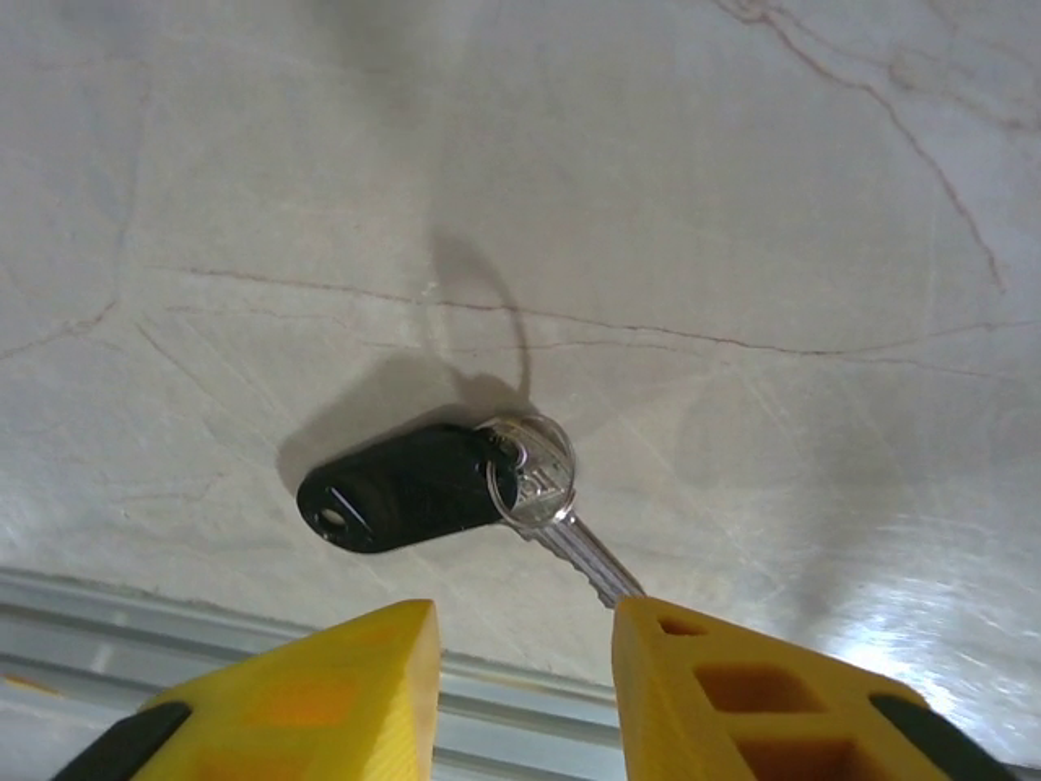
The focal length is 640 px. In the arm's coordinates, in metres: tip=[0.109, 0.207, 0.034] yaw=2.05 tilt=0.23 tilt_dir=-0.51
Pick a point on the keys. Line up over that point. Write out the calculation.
Keys: pixel (426, 501)
Where the gripper would land: (548, 516)
Offset right in the image ≈ -0.022 m
Offset up in the image ≈ 0.001 m
Image right, in the arm's axes = (cos(yaw), sin(yaw)) = (cos(2.05), sin(2.05)) = (-0.461, 0.887)
Image up, in the arm's axes = (-sin(yaw), cos(yaw)) = (-0.887, -0.461)
Move = offset right * image right + offset up * image up = -0.022 * (-0.461, 0.887) + 0.001 * (-0.887, -0.461) = (0.009, -0.020) m
New position = tip + move = (0.109, 0.207) + (0.009, -0.020) = (0.118, 0.187) m
Distance to move = sqrt(0.009^2 + (-0.020)^2) = 0.022 m
Lined up to begin with (within 0.02 m)? 0.022 >= 0.02, so no
